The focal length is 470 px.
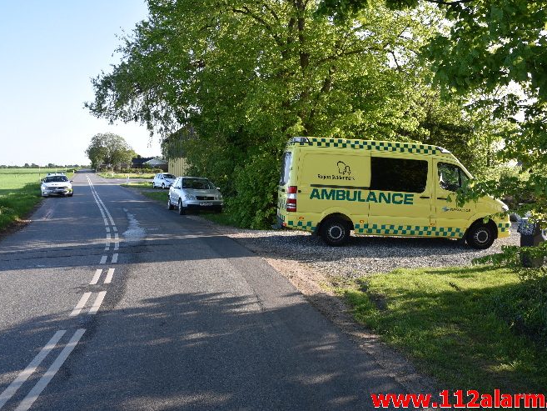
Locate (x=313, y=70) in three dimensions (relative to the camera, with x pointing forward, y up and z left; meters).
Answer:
(15.33, 4.36, -1.29)

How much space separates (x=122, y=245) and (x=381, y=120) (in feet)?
31.2

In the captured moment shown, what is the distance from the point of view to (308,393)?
412 cm

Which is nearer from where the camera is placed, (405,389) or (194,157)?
(405,389)

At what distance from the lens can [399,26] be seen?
16430 millimetres

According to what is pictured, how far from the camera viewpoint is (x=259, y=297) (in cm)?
737

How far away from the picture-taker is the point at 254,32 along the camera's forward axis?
16.0 m

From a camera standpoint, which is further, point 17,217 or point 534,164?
point 17,217

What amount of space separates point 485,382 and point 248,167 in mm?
12921

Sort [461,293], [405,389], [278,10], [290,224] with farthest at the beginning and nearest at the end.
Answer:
[278,10]
[290,224]
[461,293]
[405,389]

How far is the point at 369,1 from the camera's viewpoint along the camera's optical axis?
25.8 ft

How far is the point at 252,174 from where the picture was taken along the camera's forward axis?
54.1 ft

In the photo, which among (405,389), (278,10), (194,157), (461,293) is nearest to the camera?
(405,389)

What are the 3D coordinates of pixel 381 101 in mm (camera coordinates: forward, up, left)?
(15869, 3482, -3620)

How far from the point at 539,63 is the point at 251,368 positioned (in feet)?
12.5

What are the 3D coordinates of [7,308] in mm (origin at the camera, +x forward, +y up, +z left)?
(6686, -1441, 3738)

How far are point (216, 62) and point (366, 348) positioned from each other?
14.4m

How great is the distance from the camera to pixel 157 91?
89.8ft

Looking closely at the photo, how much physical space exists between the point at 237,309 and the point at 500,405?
3608 millimetres

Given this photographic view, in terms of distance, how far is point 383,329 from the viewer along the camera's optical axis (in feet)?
19.4

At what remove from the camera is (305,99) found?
618 inches

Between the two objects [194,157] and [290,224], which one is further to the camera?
[194,157]

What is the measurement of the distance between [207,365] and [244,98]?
1290cm
